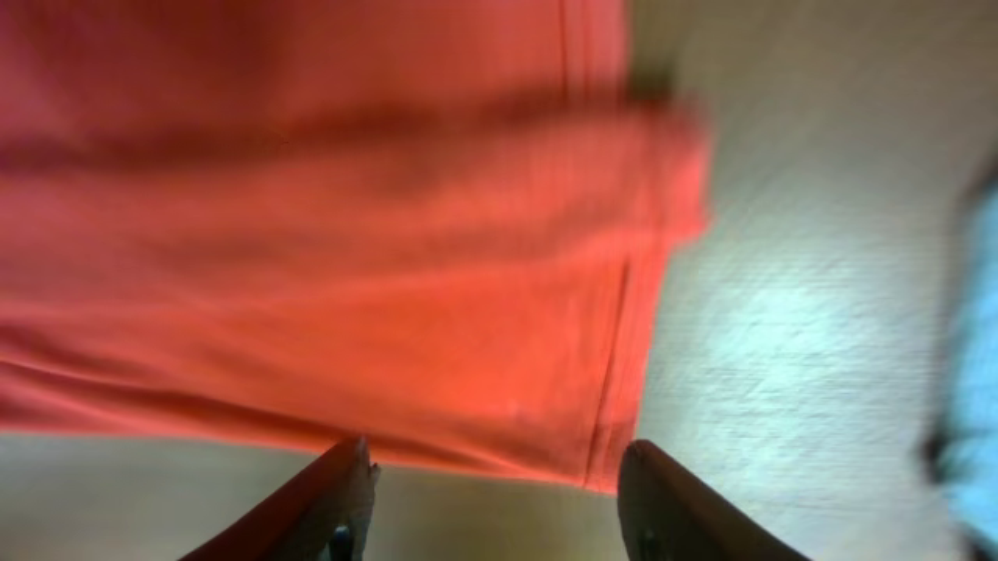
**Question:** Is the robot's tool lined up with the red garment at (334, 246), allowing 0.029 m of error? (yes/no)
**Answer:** No.

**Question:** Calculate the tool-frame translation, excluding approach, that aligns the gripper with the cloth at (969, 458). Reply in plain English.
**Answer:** You'd move 0.170 m to the right and 0.062 m down.

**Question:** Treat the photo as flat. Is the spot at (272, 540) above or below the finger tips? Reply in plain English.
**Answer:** The spot at (272, 540) appears below the finger tips in the photo.

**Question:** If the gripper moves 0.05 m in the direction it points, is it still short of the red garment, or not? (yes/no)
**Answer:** Yes.

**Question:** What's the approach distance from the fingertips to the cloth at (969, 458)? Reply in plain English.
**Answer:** Approximately 0.066 m.

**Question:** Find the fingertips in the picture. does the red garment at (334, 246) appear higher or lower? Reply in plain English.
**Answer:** In the picture, the red garment at (334, 246) appears higher than the fingertips.

